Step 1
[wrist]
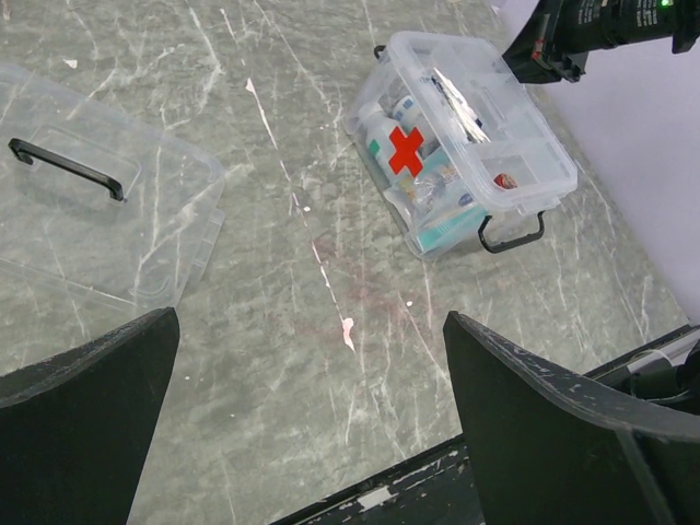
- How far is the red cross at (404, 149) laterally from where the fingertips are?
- 83 mm to the right
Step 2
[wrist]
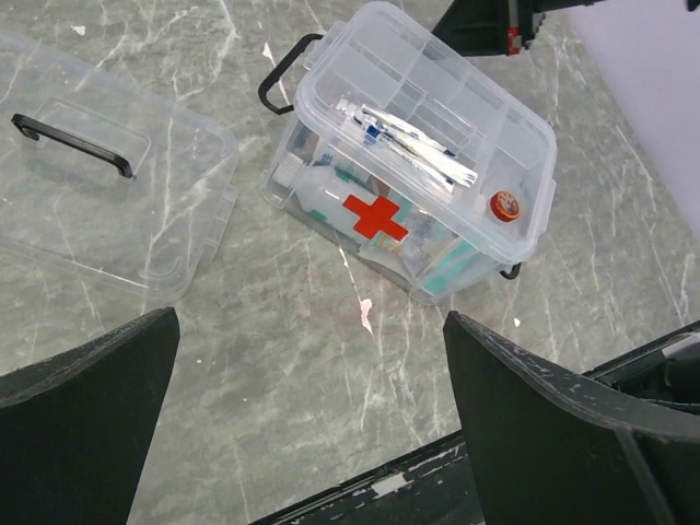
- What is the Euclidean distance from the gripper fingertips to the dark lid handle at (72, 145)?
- 265 mm
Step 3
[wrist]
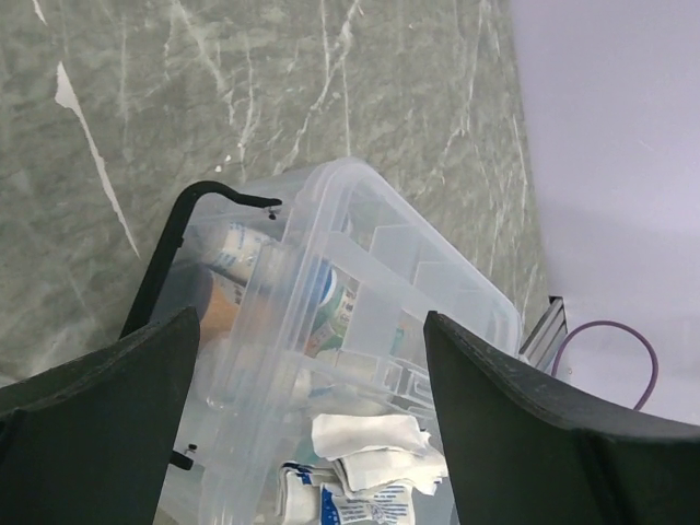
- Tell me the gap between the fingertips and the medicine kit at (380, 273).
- 68 mm
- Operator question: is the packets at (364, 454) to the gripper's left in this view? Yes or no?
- no
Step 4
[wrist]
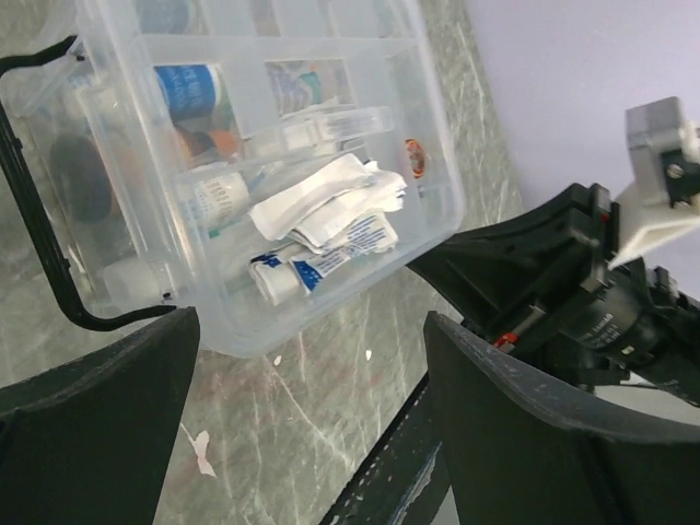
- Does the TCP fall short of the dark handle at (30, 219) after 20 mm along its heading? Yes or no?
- yes
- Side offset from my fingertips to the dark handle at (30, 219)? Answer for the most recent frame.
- 106 mm to the left
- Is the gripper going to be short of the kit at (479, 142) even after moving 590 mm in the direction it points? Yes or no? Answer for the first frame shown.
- no
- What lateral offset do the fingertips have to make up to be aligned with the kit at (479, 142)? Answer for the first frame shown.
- 149 mm to the right
